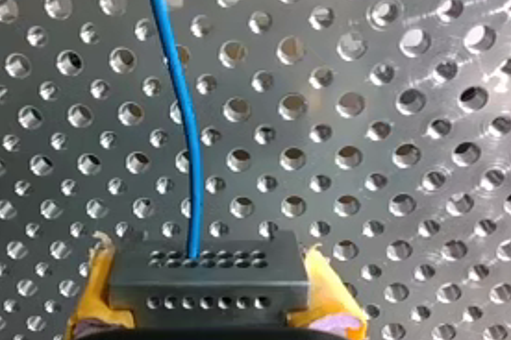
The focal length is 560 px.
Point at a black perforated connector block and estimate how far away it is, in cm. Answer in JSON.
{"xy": [236, 287], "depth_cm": 11.5}
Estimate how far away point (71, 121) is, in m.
0.215
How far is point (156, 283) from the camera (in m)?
0.115
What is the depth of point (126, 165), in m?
0.220
